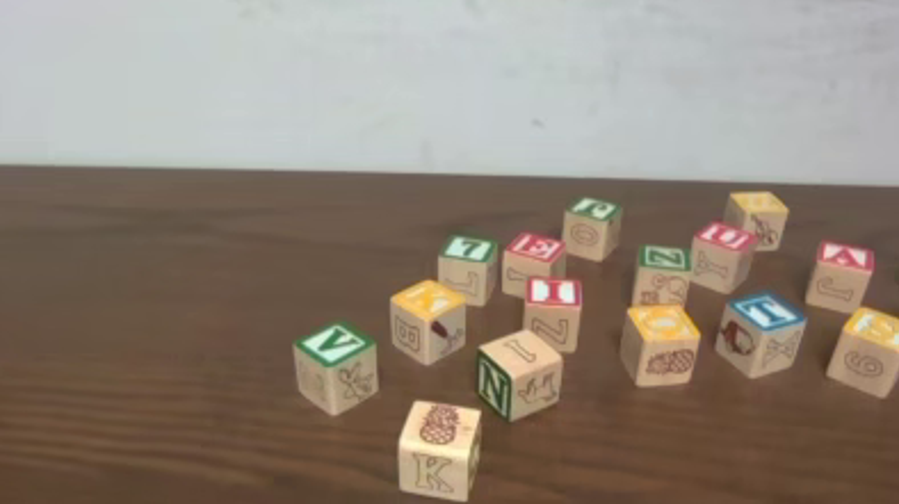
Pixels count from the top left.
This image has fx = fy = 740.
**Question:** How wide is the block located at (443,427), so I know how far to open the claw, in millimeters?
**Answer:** 32

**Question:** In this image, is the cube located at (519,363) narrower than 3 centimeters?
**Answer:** No

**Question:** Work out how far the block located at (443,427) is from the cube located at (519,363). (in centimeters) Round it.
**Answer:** 6

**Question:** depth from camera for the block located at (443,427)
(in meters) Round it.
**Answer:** 0.32

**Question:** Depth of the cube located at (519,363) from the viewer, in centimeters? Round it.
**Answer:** 35

